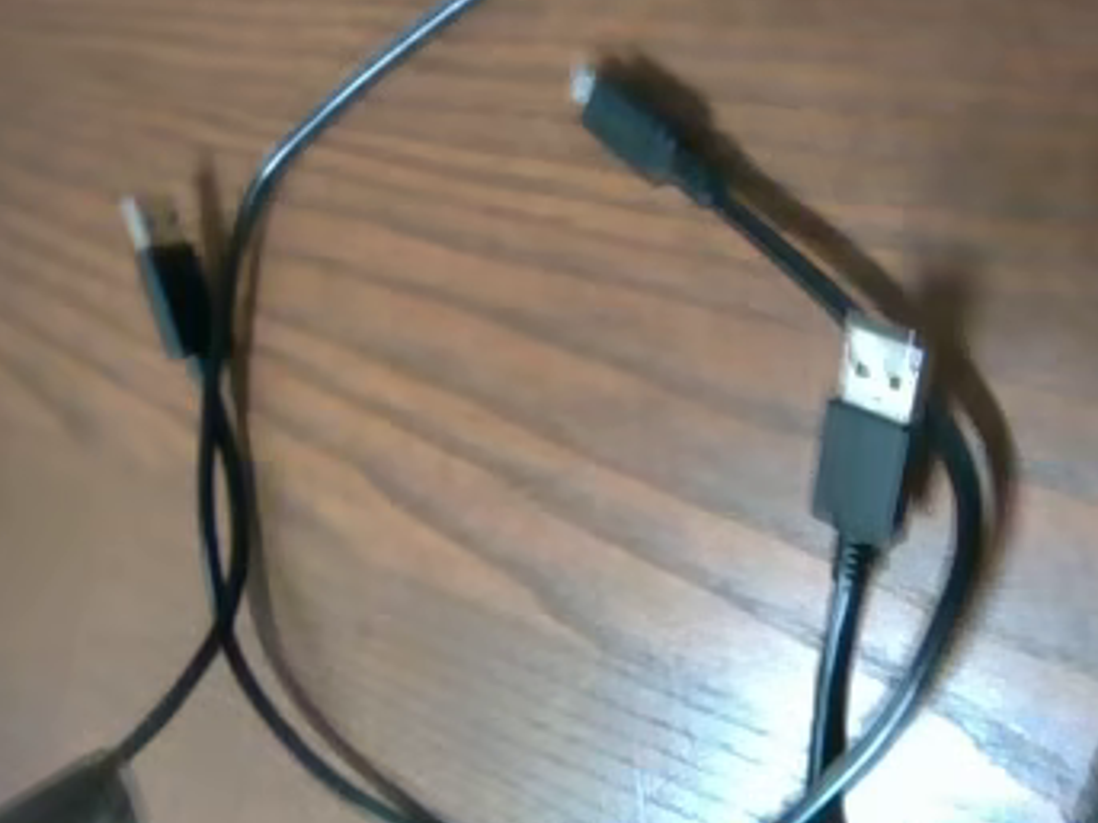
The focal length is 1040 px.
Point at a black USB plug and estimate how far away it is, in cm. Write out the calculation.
Position in the image: (875, 408)
Edges: (854, 542), (887, 327)
Apparent size = sqrt((887 - 854)^2 + (542 - 327)^2) = 218 px
Physical size: about 3.4 cm
Distance from the camera = focal length * physical size / apparent size = 1040 * 3.4 / 218 = 16.2 cm
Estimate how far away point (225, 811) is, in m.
0.277
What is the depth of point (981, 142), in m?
0.155
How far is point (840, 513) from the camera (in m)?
0.164
